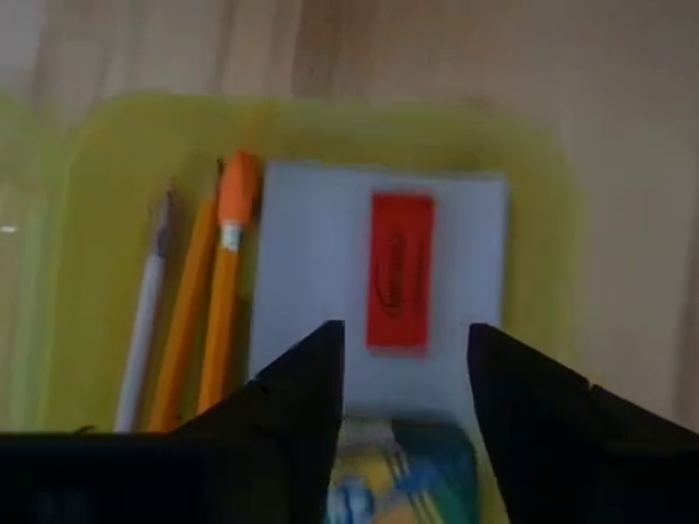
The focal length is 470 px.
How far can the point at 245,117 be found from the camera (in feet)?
0.53

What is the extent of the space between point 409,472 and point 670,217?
0.381ft

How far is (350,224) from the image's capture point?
0.15 m

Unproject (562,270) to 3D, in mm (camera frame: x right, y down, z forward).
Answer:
(70, 3, 151)

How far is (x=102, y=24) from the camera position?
17.0 cm

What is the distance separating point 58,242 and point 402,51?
0.13 metres

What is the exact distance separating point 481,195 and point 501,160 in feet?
0.06

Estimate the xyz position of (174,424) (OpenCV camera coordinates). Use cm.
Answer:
(-5.3, 4.9, 14.4)

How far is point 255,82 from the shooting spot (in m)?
0.16

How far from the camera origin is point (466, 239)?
0.471ft

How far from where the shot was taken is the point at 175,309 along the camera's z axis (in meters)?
0.15

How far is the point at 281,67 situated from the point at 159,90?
44mm

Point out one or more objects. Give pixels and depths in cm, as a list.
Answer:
- yellow-and-blue crayon box [398,459]: 13.1 cm
- small red block [399,272]: 14.3 cm

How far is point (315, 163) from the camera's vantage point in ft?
0.51

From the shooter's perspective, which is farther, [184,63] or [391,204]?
[184,63]

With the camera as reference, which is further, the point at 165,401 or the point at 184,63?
the point at 184,63

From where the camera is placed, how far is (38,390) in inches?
6.02
